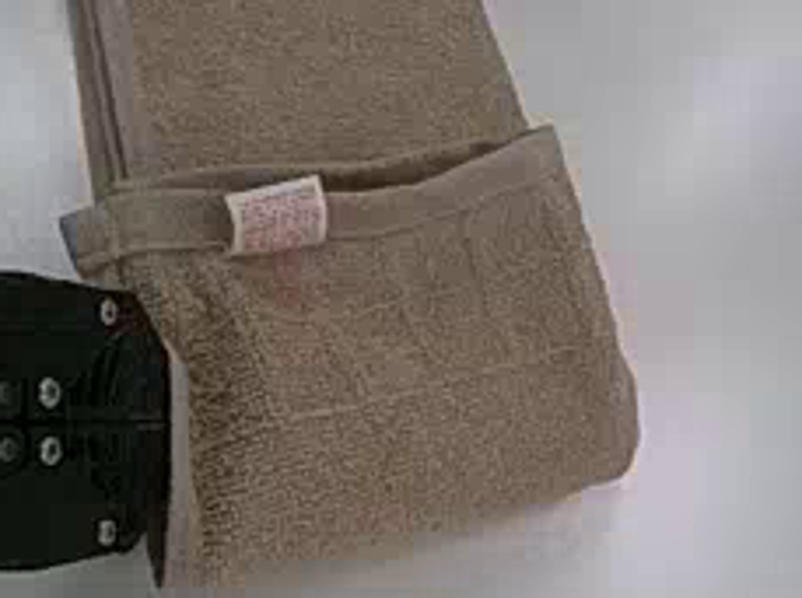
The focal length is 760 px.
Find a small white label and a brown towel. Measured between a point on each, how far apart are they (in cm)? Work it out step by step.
Small white label: pixel (281, 215), depth ≈ 23.9 cm
Brown towel: pixel (229, 82), depth ≈ 27.2 cm
Gap in the image plane ≈ 6.3 cm
Depth gap = 27.2 − 23.9 = 3.3 cm
Straight-line distance = √(gap in the image plane² + depth gap²) = √(6.3² + 3.3²) = 7.1 cm
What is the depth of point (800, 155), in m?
0.499
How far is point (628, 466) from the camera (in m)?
0.296
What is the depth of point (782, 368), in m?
0.396
